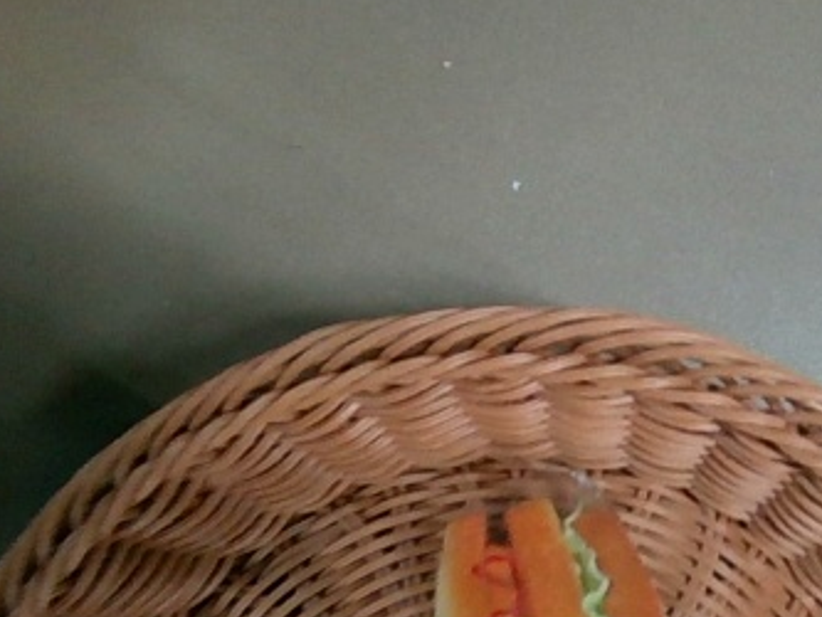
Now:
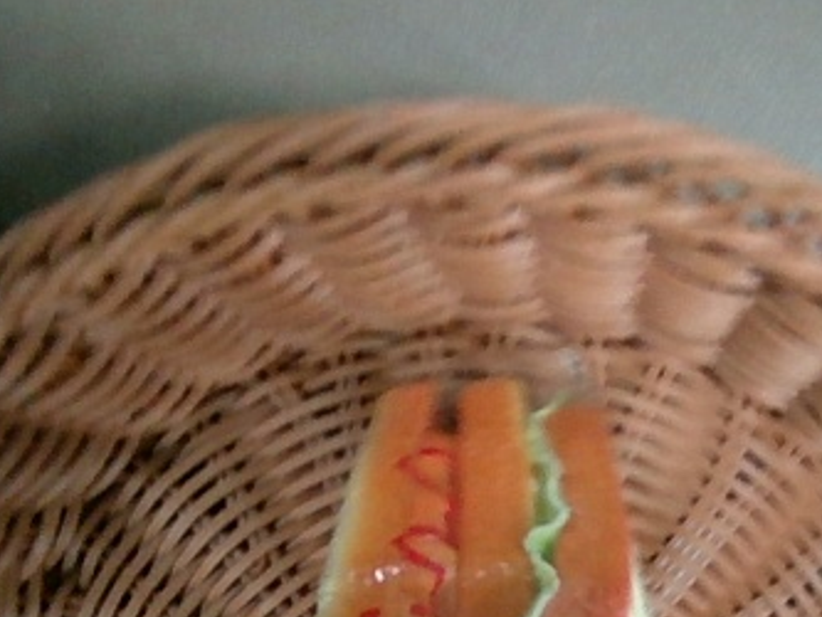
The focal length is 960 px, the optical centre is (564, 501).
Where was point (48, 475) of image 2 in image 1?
[168, 587]
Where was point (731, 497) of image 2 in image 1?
[709, 592]
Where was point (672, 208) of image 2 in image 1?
[651, 379]
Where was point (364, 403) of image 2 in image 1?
[414, 525]
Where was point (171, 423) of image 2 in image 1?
[260, 544]
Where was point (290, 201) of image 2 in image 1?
[369, 381]
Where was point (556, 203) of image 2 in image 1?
[564, 377]
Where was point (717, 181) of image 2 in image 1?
[683, 358]
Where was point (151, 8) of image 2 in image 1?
[250, 228]
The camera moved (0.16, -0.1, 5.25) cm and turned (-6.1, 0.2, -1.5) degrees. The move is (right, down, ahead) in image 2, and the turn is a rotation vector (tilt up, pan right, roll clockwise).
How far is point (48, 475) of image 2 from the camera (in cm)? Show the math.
Same point in image 1: (168, 587)
Lens distortion: small
Corrected for the turn = (168, 587) rotated by (6.1, -0.2, 1.5) degrees = (165, 474)
Disparity in x = 165 − 48 = 117 px
Pixels from centre = 165 − 564 = -399 px
Depth = (focal length × move right − pixels from centre × move ahead) / disparity = (960 × 0.16 − (-399) × 5.25) / 117 = (153.6 − (-2094.75)) / 117 = 2248.35 / 117 = 19.2 cm
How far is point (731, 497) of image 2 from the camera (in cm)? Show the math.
Same point in image 1: (709, 592)
Lens distortion: small
Corrected for the turn = (709, 592) rotated by (6.1, -0.2, 1.5) degrees = (704, 493)
Disparity in x = 704 − 731 = -27 px
Pixels from centre = 704 − 564 = 140 px
Depth = (focal length × move right − pixels from centre × move ahead) / disparity = (960 × 0.16 − 140 × 5.25) / (-27) = (153.6 − 735) / (-27) = -581.4 / (-27) = 21.5 cm
